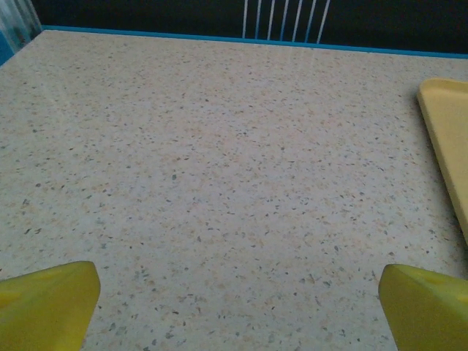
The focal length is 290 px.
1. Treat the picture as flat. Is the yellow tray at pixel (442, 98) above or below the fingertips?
above
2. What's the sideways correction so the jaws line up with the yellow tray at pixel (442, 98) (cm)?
22.4 to the right
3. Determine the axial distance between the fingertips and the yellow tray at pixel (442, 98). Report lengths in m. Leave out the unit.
0.251
